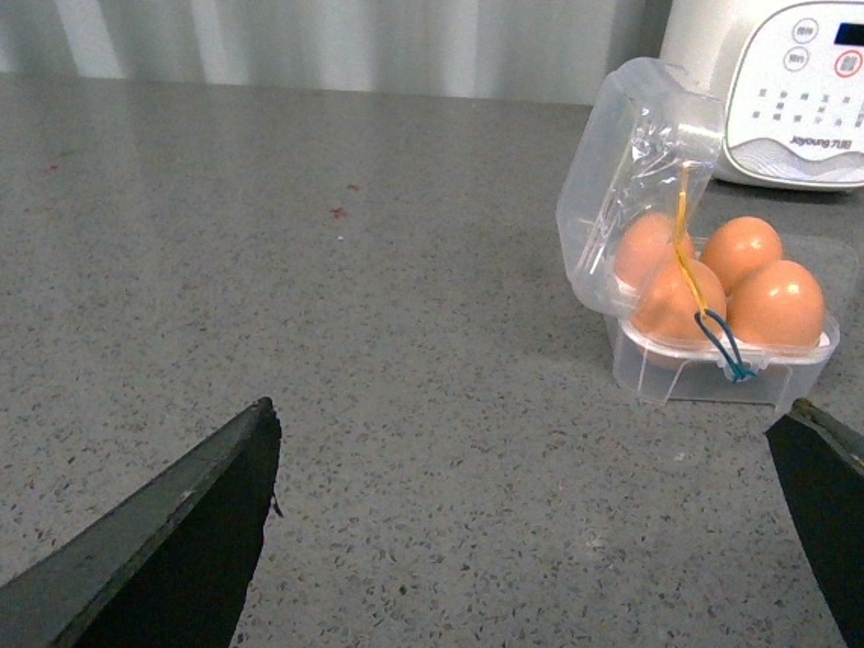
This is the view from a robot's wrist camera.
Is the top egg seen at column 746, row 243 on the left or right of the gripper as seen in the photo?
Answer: right
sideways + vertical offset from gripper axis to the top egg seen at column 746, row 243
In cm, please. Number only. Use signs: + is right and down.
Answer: [12.8, 5.8]
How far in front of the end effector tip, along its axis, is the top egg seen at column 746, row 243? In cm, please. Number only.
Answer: 19.4
